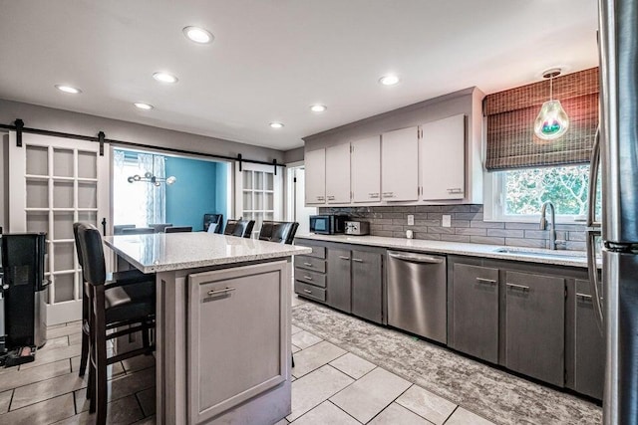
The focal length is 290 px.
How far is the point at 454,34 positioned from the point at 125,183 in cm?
633

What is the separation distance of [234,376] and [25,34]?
250cm

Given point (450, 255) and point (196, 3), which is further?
point (450, 255)

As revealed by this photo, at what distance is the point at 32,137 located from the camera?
3.09 meters

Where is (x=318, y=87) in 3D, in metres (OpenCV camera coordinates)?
(0.00, -1.16, 2.70)

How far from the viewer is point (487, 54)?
2.12 metres

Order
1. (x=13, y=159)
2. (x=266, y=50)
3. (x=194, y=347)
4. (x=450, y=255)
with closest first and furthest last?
(x=194, y=347) → (x=266, y=50) → (x=450, y=255) → (x=13, y=159)

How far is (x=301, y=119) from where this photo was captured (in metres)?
3.66

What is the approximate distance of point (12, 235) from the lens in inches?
98.9

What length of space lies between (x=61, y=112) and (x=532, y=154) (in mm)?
4850

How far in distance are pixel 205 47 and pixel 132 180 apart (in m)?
4.07

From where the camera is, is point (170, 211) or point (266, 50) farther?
point (170, 211)

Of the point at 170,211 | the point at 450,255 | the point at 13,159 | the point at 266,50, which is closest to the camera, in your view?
the point at 266,50

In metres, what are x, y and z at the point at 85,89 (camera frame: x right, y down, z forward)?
(-2.17, -1.15, 2.71)

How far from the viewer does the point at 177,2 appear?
160 centimetres

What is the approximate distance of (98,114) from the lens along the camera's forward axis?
344 cm

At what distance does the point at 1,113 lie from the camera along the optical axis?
9.71 feet

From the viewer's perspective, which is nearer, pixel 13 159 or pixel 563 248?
pixel 563 248

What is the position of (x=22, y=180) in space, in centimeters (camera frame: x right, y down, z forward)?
(-306, -33, 302)

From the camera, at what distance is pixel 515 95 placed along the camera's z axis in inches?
105

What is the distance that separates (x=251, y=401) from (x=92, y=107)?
3442 mm

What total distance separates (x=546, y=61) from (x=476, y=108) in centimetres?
62

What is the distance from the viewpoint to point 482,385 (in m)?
2.02
